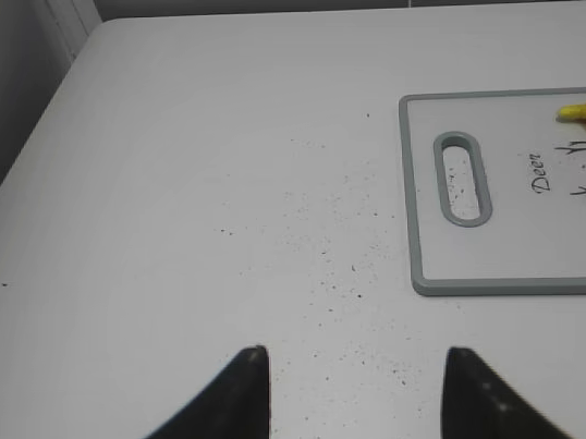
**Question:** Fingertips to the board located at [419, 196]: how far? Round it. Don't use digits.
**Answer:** Thirty-four centimetres.

